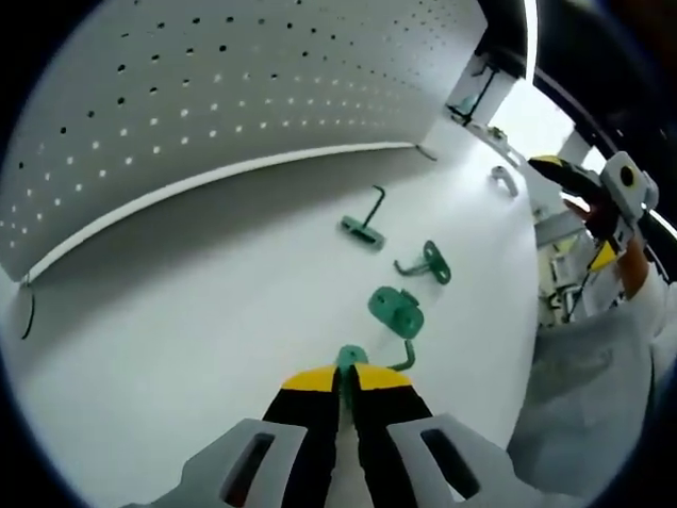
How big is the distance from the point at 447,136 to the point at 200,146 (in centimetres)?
85.9

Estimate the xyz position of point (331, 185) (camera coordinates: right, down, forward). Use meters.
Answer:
(-0.008, -0.074, 0.239)

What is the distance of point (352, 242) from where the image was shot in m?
0.20

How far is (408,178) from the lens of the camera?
1.041 ft

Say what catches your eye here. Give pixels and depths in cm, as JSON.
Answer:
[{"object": "bare metal hook", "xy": [504, 180], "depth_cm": 58.7}, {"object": "flat-based hook", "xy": [363, 228], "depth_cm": 19.9}, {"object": "upright perforated mounting plate", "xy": [211, 105], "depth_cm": 13.1}, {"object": "round-based hook", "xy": [395, 310], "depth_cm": 15.7}]

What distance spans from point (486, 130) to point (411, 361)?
3.69 metres

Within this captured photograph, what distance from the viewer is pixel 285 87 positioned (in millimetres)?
165

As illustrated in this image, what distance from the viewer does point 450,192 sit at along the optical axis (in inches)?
13.73

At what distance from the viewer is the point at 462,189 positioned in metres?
0.38

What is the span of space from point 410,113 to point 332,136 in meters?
0.18

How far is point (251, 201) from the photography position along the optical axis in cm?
18.8

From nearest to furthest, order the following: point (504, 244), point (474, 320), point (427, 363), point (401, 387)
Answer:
point (401, 387) < point (427, 363) < point (474, 320) < point (504, 244)

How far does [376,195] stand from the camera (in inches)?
10.06

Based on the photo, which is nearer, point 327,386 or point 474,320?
point 327,386

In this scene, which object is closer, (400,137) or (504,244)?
(504,244)

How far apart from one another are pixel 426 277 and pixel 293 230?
126 mm

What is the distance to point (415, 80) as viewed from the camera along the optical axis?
0.853 ft

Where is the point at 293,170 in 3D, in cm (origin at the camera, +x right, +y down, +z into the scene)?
(-5.0, -9.2, 23.5)
